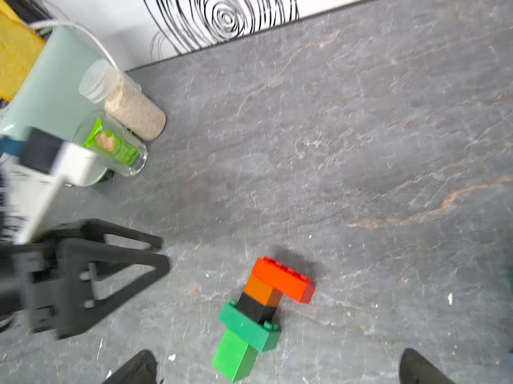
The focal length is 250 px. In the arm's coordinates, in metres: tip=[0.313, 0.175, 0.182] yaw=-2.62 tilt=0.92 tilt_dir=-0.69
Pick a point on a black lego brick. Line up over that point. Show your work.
Black lego brick: pixel (261, 313)
Spot straight below the gripper: (353, 340)
Error right in the picture ≈ -0.086 m
Error up in the picture ≈ 0.023 m
Picture right, in the arm's axes = (cos(yaw), sin(yaw)) = (cos(-2.62), sin(-2.62)) = (-0.867, -0.498)
Picture up, in the arm's axes = (-sin(yaw), cos(yaw)) = (0.498, -0.867)
Move = error right × picture right + error up × picture up = -0.086 × (-0.867, -0.498) + 0.023 × (0.498, -0.867) = (0.086, 0.023) m
Target = tip + move = (0.313, 0.175) + (0.086, 0.023) = (0.399, 0.198) m
Length of the move = √(0.086² + 0.023²) = 0.089 m
Lined up before the move (within 0.02 m)? 0.089 ≥ 0.02, so no
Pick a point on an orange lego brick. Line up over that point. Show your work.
Orange lego brick: pixel (271, 272)
Spot straight below the gripper: (353, 340)
Error right in the picture ≈ -0.074 m
Error up in the picture ≈ 0.062 m
Picture right, in the arm's axes = (cos(yaw), sin(yaw)) = (cos(-2.62), sin(-2.62)) = (-0.867, -0.498)
Picture up, in the arm's axes = (-sin(yaw), cos(yaw)) = (0.498, -0.867)
Move = error right × picture right + error up × picture up = -0.074 × (-0.867, -0.498) + 0.062 × (0.498, -0.867) = (0.095, -0.017) m
Target = tip + move = (0.313, 0.175) + (0.095, -0.017) = (0.408, 0.158) m
Length of the move = √(0.095² + (-0.017)²) = 0.097 m
Lined up before the move (within 0.02 m)? 0.097 ≥ 0.02, so no
